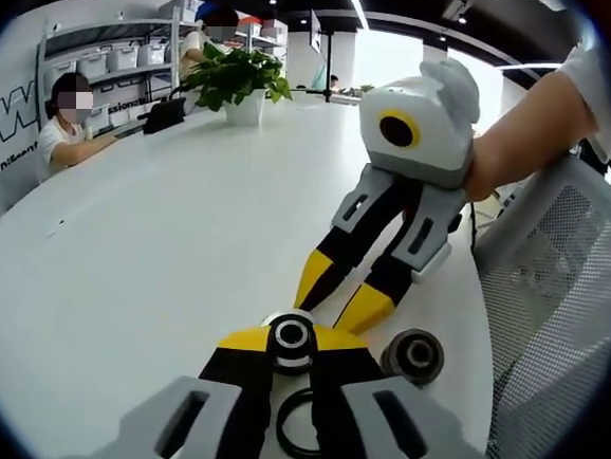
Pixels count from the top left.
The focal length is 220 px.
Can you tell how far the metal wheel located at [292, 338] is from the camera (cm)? Roughly 12.8 centimeters
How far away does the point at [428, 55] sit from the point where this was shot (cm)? Roughly 331.6 centimeters
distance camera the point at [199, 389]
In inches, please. Roughly 1.9 inches
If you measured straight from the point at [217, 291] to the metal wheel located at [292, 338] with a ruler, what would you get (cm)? Roughly 7.6 centimeters
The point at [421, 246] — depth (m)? Roughly 0.122 meters
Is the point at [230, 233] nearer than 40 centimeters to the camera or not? Yes
